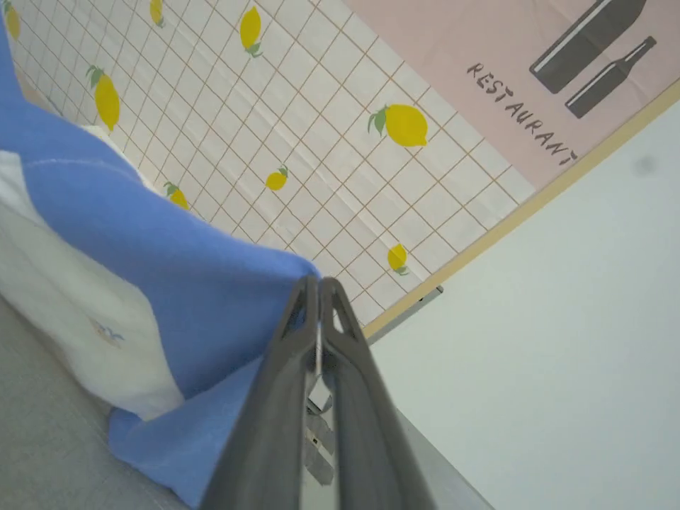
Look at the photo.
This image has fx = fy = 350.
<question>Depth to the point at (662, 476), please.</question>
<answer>roughly 0.701 metres</answer>
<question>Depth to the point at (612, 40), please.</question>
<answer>roughly 0.396 metres</answer>
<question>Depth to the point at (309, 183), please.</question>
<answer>roughly 0.550 metres</answer>
